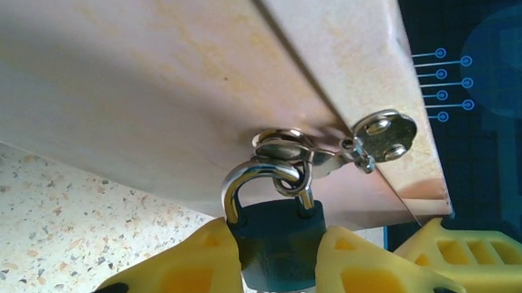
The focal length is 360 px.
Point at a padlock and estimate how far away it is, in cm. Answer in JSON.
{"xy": [278, 233], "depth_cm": 8.1}
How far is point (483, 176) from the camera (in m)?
0.567
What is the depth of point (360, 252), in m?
0.075
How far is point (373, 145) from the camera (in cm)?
7.1
